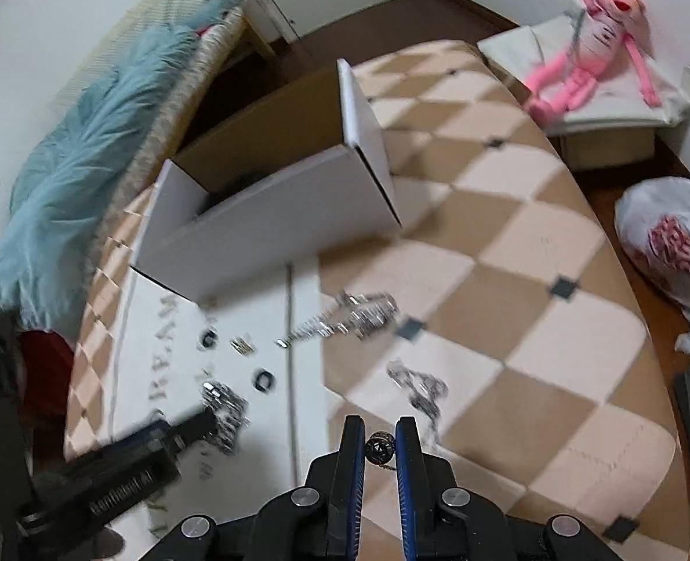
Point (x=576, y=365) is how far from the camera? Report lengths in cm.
~13.8 centimetres
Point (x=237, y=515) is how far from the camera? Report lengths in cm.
~17.7 centimetres
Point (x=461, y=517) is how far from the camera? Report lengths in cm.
~5.9 centimetres
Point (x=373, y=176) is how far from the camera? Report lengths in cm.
~18.7 centimetres
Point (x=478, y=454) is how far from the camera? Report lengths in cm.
~14.0 centimetres
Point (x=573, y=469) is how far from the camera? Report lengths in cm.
~11.6 centimetres
